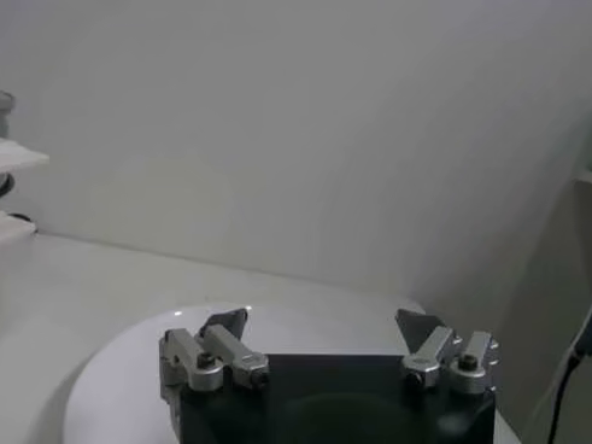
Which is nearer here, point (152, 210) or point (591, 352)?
point (591, 352)

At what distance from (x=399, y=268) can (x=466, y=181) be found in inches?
7.27

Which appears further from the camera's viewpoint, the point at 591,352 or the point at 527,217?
the point at 527,217

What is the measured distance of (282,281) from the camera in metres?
0.668

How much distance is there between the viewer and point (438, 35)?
1.907 feet

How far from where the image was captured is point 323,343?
0.475m

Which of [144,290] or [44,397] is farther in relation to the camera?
[144,290]

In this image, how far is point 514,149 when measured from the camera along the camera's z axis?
25.07 inches

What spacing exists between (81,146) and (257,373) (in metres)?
0.587

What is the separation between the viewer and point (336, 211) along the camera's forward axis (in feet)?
2.160

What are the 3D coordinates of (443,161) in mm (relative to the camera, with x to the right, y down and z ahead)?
(240, -99, 639)

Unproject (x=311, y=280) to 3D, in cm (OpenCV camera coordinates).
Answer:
(2.8, 10.3, 69.4)

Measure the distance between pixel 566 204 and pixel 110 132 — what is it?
2.489ft

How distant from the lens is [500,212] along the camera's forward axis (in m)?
0.669

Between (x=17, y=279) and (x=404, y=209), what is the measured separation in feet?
1.863

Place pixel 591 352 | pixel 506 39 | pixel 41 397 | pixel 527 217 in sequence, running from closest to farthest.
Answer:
pixel 41 397
pixel 591 352
pixel 506 39
pixel 527 217

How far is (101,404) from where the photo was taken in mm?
315

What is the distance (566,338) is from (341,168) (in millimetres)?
546

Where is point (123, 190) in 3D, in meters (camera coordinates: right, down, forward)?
(-0.274, -0.051, 0.633)

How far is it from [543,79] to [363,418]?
664mm

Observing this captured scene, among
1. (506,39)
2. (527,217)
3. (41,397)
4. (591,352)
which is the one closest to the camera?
(41,397)

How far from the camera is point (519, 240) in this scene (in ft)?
2.244

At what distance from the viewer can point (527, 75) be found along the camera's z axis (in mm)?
602
